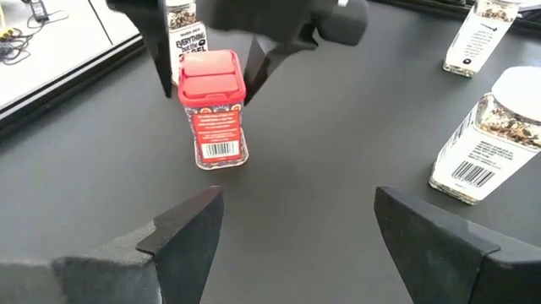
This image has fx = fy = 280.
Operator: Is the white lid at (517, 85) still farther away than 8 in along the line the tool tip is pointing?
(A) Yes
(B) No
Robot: B
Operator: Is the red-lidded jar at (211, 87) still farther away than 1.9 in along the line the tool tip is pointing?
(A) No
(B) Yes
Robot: B
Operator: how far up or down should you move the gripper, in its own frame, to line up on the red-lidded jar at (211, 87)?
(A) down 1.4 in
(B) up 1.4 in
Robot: B
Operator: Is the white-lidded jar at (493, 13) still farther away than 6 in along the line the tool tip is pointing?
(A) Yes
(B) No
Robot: A
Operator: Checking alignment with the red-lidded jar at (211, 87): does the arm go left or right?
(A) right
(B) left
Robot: B
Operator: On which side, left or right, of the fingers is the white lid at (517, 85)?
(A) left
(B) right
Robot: B
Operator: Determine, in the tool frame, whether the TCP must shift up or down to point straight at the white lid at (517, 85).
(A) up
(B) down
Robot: A
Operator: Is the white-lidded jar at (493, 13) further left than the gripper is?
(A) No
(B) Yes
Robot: A
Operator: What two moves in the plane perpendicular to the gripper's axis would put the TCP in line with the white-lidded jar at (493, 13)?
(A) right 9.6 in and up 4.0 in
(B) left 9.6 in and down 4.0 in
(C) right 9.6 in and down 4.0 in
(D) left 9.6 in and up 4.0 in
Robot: A
